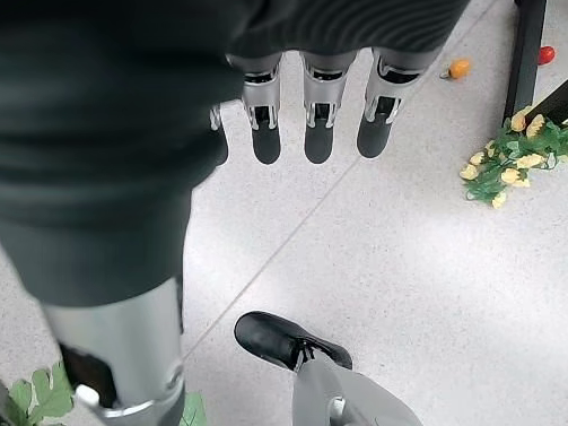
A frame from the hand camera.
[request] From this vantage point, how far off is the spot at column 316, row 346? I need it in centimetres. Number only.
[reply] 51.1
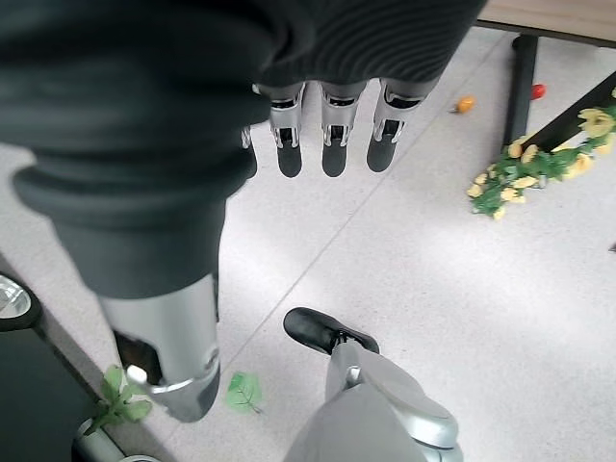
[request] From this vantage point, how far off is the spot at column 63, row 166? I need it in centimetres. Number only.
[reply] 5.3
